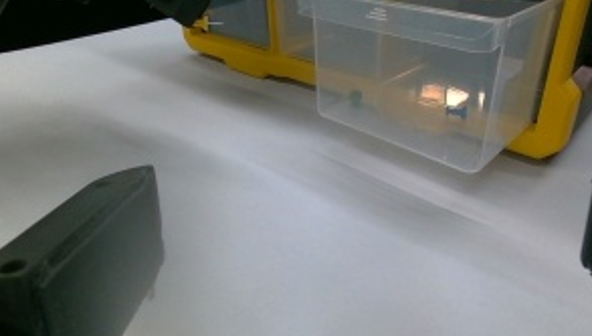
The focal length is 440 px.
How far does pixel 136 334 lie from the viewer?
182 mm

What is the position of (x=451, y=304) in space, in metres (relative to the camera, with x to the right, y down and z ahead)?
(0.065, 0.057, 0.181)

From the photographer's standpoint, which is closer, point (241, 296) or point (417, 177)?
point (241, 296)

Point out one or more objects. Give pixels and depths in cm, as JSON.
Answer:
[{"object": "drawer", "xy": [429, 81], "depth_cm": 22.0}]

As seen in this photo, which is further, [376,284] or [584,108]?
[584,108]

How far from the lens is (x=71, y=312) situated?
64 millimetres

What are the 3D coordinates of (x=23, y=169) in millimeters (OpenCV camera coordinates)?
(-177, 0, 301)

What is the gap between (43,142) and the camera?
0.33m

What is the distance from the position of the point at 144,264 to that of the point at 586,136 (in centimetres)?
31.3

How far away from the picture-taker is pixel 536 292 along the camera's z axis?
0.597ft

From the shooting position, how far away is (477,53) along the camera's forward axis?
197 mm

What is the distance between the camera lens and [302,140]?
31.0cm

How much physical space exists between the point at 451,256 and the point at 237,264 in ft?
0.33

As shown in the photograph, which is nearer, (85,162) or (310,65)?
(85,162)

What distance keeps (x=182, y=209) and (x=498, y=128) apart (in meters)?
0.18

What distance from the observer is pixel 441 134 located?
0.749 feet

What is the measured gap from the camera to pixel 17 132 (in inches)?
13.71

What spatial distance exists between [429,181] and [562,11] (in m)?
0.12
